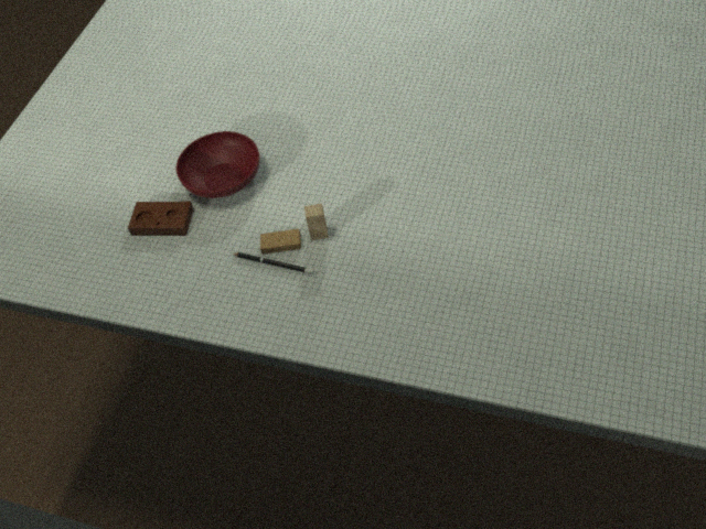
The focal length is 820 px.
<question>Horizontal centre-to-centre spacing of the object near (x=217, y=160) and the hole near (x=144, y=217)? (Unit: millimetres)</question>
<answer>138</answer>
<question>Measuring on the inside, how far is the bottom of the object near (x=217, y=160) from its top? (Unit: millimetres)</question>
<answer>36</answer>
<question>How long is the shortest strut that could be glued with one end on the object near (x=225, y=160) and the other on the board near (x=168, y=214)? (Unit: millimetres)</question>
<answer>12</answer>
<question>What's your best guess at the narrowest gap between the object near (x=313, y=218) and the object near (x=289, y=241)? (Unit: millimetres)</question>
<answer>14</answer>
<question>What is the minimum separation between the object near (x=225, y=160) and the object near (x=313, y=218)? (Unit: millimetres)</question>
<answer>118</answer>
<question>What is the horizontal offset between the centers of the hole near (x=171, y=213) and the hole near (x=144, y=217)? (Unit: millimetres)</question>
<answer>42</answer>
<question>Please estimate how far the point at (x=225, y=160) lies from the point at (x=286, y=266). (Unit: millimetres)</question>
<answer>245</answer>
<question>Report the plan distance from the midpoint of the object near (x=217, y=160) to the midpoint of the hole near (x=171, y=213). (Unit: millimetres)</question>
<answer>105</answer>
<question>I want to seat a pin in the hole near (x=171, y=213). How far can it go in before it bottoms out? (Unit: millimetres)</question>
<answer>6</answer>
